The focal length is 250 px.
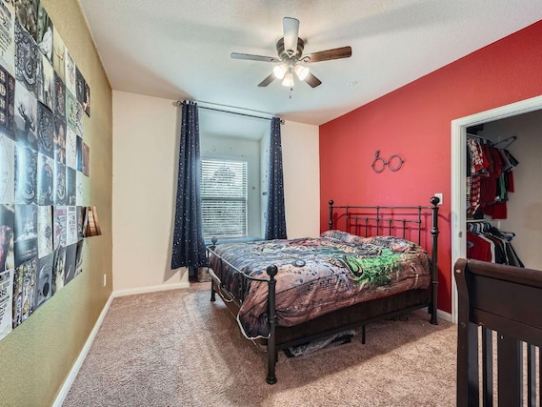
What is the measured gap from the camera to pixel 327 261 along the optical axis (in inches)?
82.3

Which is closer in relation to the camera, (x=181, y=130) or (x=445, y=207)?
(x=445, y=207)

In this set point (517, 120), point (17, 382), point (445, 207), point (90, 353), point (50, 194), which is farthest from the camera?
point (517, 120)

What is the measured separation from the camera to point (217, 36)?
2.24 m

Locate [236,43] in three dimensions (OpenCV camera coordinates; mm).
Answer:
(-321, -1502, 2328)

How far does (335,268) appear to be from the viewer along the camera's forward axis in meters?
2.01

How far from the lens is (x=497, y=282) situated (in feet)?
2.37

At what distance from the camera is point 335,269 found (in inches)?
78.6

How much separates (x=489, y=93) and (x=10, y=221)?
357 cm

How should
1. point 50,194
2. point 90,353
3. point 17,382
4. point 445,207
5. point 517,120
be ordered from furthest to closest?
point 517,120 > point 445,207 > point 90,353 > point 50,194 > point 17,382

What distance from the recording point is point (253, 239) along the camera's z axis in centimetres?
448

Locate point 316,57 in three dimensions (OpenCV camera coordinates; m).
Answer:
(0.40, -1.26, 2.14)

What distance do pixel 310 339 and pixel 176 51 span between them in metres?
2.89

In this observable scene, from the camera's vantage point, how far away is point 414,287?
2.38 metres

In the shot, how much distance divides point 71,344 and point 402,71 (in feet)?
12.9

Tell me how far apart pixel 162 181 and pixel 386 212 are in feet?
10.5

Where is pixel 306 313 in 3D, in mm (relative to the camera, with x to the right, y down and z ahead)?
(255, 791, 1785)

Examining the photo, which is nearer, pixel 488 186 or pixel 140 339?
pixel 140 339

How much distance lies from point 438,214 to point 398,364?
1.66 metres

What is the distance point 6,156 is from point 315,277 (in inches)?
70.8

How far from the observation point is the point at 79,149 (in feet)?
6.21

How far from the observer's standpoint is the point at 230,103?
3.71 m
